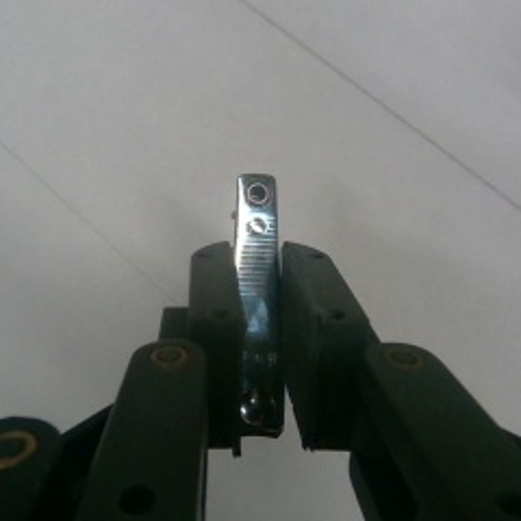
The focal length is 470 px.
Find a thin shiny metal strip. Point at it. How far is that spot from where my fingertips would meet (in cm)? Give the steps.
Where the fingertips would meet: at (251, 287), depth ~ 11.2 cm
Thin shiny metal strip: at (257, 215), depth ~ 9.1 cm
Ahead = object depth - fingertip depth = 9.1 - 11.2 = -2.1 cm
Right of the fingertips ~ -0.1 cm
Down from the fingertips ~ -1.5 cm
Distance = sqrt(ahead**2 + right**2 + down**2) = sqrt((-2.1)**2 + (-0.1)**2 + (-1.5)**2) = 2.6 cm
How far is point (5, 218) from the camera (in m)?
0.158
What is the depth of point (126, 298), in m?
0.151
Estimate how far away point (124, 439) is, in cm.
5.5
